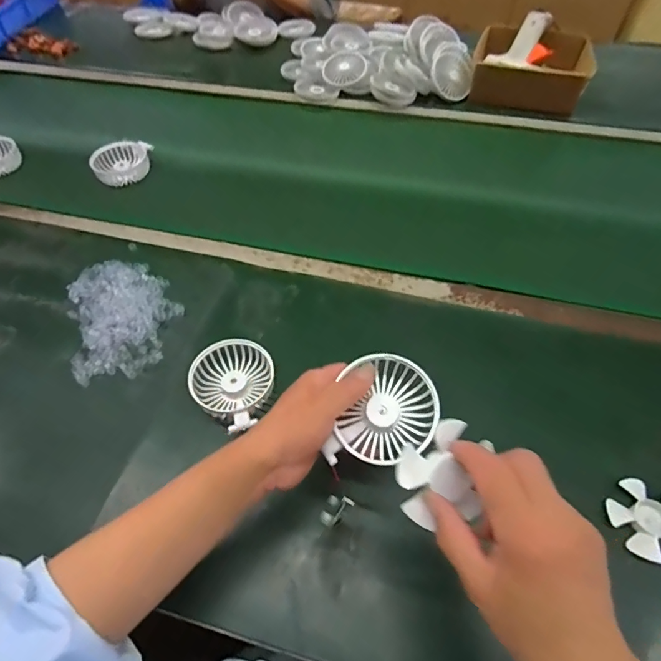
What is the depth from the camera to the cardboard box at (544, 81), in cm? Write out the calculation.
Edges: (473, 55), (595, 72)
True size across the view ≈ 23.9 cm
Apparent size = √((595 − 473)² + (72 − 55)²) = 123 px
Focal length ≈ 450 px
Distance from the camera = focal length × true size ÷ apparent size = 450 × 23.9 ÷ 123 = 87.4 cm
